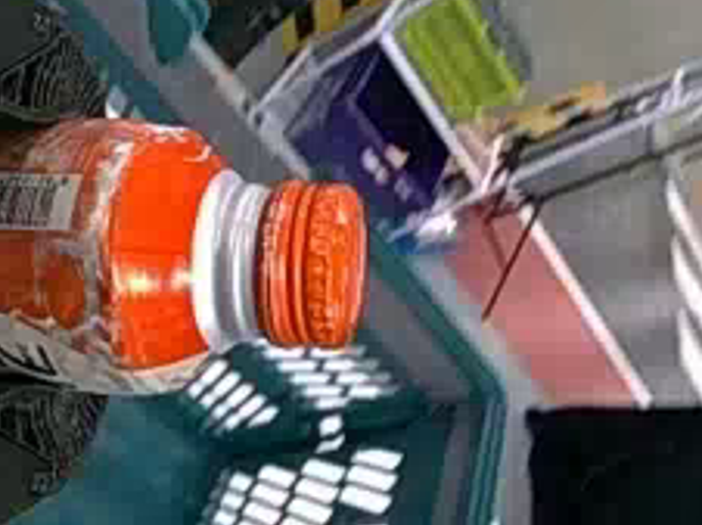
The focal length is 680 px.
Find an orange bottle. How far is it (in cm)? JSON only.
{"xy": [63, 253], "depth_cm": 12.8}
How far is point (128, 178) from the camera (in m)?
0.13
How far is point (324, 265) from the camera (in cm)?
13.5
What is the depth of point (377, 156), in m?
1.71
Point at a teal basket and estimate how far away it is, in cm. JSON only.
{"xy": [278, 501], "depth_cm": 43.3}
